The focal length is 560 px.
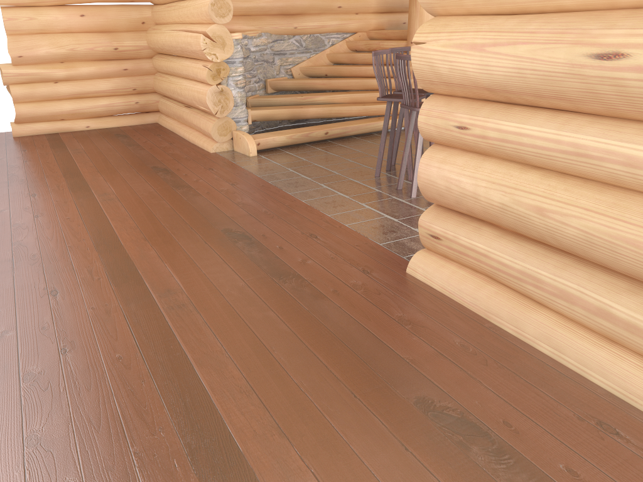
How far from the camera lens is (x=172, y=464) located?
2208mm

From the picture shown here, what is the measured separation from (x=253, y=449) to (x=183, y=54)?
6956mm

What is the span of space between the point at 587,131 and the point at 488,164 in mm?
664

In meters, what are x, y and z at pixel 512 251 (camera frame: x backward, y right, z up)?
(-3.07, 1.05, -0.06)

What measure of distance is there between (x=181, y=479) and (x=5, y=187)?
5.22 metres

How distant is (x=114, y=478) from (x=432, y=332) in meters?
1.74

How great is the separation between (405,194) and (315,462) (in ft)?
12.1

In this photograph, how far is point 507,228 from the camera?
10.7ft

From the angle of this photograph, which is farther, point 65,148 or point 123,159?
point 65,148

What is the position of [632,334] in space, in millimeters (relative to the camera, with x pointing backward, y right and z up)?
(-2487, 1390, -416)

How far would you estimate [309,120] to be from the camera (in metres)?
9.57

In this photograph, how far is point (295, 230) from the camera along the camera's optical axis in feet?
15.2

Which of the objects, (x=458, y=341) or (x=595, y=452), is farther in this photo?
(x=458, y=341)

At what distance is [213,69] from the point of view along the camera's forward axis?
7.19 meters

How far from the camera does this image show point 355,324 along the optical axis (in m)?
3.18

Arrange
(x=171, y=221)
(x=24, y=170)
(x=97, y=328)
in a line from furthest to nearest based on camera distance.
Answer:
(x=24, y=170) > (x=171, y=221) > (x=97, y=328)

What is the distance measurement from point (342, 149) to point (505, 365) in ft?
16.9

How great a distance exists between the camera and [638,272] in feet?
7.86

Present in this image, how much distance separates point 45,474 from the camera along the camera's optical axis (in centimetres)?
218

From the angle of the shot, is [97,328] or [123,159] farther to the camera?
[123,159]

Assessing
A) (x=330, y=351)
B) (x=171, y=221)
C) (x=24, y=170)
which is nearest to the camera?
(x=330, y=351)

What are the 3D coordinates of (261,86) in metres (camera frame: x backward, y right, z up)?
(-8.81, -0.95, 2.45)

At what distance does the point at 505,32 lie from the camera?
9.17 feet
